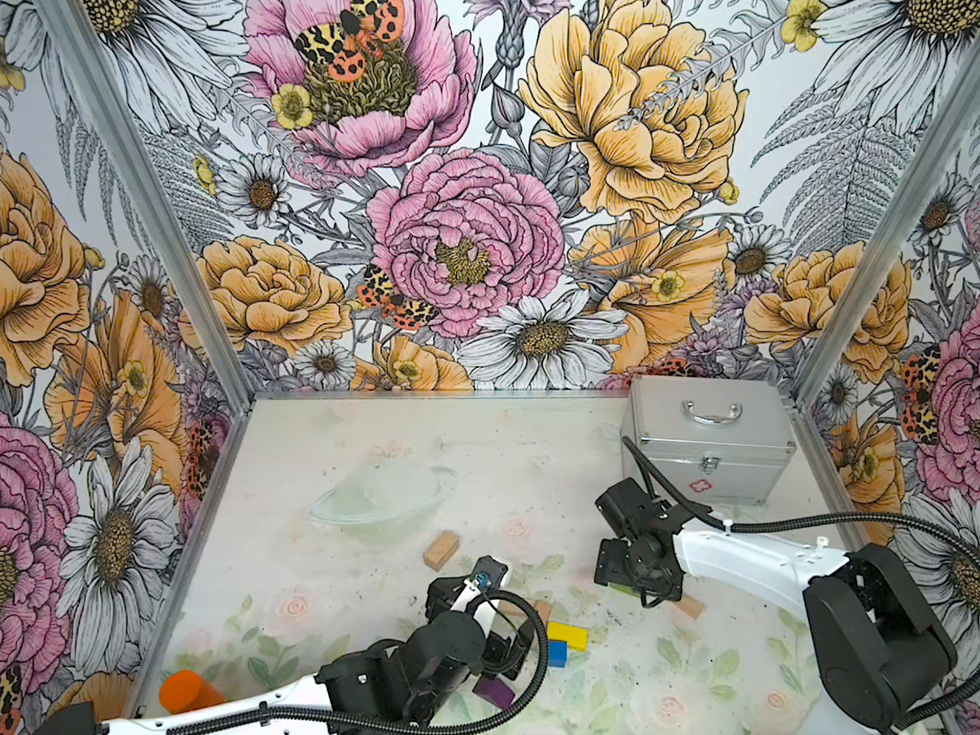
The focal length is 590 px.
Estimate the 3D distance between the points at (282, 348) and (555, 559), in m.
0.69
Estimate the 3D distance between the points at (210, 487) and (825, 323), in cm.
123.9
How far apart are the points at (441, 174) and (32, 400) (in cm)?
63.6
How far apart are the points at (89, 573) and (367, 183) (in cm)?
70.4
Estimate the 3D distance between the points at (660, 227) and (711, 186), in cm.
9.7
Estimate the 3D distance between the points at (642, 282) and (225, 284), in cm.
75.6
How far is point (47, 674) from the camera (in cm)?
73.8
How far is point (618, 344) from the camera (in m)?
1.18
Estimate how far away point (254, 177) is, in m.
0.92
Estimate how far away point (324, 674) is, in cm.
56.1
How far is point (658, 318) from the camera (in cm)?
113.2
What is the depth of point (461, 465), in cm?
112.5
